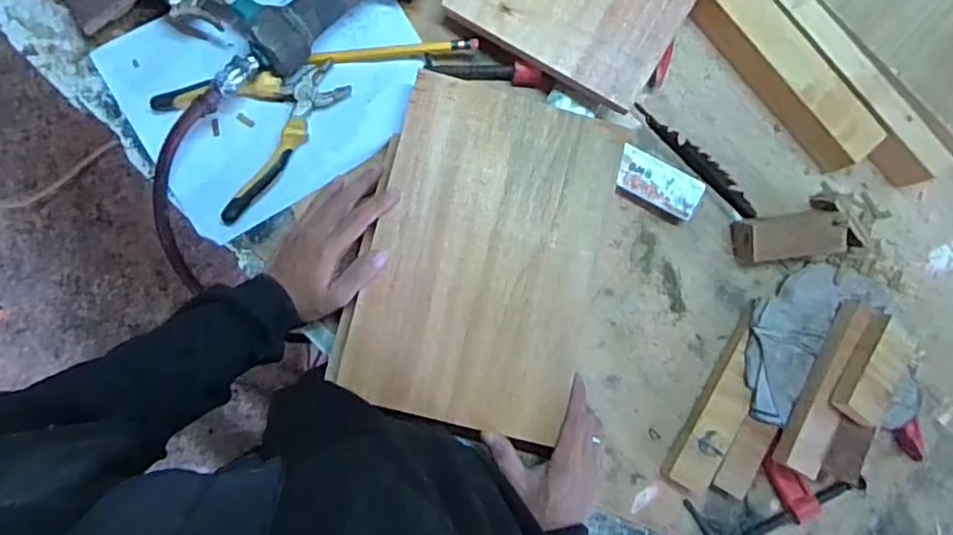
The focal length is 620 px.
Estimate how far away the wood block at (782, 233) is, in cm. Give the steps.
Opposite edges: (731, 244), (848, 227)
Physical size parallel to the image plane ≈ 11.5 cm
Size in the image = √((848 - 731)² + (244 - 227)²) = 118 px
Distance from the camera = focal length · physical size / size in the image = 620 · 11.5 / 118 = 60.4 cm
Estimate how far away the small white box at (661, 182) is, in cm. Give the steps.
Opposite edges: (620, 163), (698, 204)
Physical size parallel to the image plane ≈ 8.8 cm
Size in the image = √((698 - 620)² + (204 - 163)²) = 88 px
Distance from the camera = focal length · physical size / size in the image = 620 · 8.8 / 88 = 62.0 cm
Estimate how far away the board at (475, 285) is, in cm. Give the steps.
Opposite edges: (528, 95), (436, 421)
Physical size parallel to the image plane ≈ 30.9 cm
Size in the image = √((528 - 436)² + (421 - 95)²) = 339 px
Distance from the camera = focal length · physical size / size in the image = 620 · 30.9 / 339 = 56.5 cm
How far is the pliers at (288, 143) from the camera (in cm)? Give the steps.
Opposite edges: (346, 85), (224, 224)
Physical size parallel to the image plane ≈ 17.2 cm
Size in the image = √((346 - 224)² + (224 - 85)²) = 185 px
Distance from the camera = focal length · physical size / size in the image = 620 · 17.2 / 185 = 57.6 cm
